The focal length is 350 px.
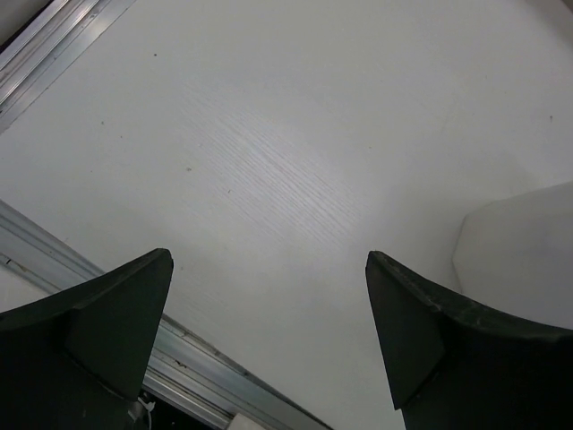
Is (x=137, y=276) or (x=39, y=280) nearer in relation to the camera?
(x=137, y=276)

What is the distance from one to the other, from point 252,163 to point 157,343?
0.698 feet

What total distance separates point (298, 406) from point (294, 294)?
124mm

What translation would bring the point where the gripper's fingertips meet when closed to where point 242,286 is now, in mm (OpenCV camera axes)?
(-35, 56, 229)

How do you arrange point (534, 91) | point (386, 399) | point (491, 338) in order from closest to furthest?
point (491, 338) < point (386, 399) < point (534, 91)

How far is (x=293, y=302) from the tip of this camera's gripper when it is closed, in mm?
255

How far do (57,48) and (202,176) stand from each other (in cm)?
19.0

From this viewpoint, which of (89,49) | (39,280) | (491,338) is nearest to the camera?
(491,338)

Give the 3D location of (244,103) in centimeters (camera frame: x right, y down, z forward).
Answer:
(-3.9, -12.8, 39.0)

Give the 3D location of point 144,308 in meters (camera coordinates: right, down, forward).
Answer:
(-0.047, 0.032, 0.123)

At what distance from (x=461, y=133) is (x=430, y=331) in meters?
0.452

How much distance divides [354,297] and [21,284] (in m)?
0.340

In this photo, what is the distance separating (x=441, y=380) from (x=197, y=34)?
0.404m

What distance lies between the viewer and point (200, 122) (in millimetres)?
377

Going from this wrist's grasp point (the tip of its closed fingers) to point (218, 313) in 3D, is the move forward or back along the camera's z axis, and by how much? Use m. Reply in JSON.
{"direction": "forward", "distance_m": 0.221}

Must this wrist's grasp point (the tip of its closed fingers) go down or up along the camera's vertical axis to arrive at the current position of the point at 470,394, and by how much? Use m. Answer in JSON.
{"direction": "down", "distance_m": 0.018}

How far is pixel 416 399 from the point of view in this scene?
0.097m

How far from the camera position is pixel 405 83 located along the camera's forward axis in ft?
1.460

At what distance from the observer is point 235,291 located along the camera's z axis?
0.376m

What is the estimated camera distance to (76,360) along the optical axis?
0.083m

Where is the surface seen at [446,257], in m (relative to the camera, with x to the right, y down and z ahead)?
(0.213, 0.050, 0.446)

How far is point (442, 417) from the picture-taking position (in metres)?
0.083

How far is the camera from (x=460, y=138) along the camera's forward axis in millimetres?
463

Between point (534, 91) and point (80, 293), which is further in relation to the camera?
point (534, 91)

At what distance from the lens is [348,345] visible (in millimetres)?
406

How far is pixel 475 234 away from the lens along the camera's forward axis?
0.422 metres

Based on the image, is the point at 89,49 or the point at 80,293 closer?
the point at 80,293
